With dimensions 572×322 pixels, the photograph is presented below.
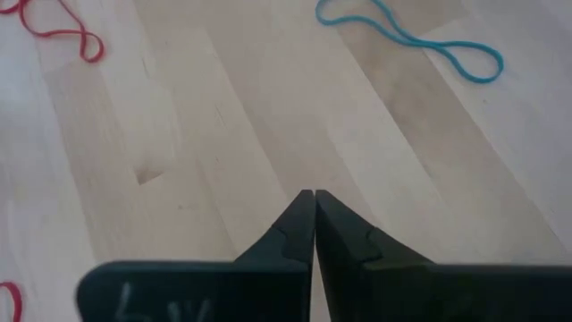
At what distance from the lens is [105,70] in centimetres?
24.1

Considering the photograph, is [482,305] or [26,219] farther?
[26,219]

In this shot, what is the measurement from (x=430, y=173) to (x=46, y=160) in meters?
0.288

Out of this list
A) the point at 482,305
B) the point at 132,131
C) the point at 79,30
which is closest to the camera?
the point at 482,305

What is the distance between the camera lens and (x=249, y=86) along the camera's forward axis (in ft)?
0.737

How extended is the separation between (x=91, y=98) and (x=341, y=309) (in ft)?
0.828

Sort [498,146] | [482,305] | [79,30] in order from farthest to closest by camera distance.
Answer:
[79,30], [498,146], [482,305]

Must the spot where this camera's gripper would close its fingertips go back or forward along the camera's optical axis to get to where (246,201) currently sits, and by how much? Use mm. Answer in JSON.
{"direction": "forward", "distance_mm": 94}

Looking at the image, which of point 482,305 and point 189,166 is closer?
point 482,305

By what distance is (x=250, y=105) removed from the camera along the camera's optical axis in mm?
221

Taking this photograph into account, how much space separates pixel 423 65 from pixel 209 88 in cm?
16.3

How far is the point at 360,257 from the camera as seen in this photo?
62 millimetres

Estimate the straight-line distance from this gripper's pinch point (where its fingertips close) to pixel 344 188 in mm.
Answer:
95

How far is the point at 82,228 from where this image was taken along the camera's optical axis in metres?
0.210

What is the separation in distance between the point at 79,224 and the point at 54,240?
2.1 centimetres

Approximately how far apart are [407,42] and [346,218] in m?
0.193

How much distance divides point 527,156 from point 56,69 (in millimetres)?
370

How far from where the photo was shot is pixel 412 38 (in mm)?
221

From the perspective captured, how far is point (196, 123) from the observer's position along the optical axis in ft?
0.726

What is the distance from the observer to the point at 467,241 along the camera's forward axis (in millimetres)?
184

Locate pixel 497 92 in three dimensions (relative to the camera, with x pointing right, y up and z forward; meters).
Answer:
(0.152, 0.049, 0.205)

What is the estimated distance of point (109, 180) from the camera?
0.217 m

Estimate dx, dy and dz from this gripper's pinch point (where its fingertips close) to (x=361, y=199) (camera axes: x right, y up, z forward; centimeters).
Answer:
(4.2, -0.7, 8.7)

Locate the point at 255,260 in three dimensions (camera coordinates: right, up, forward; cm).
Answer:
(-0.6, -2.0, 5.9)

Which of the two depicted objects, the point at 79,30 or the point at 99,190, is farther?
the point at 79,30

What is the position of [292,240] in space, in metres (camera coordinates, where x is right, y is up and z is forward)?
(0.002, -0.018, 0.068)

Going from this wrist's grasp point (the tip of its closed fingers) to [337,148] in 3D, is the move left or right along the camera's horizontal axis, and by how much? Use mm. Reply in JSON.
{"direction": "right", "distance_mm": 27}
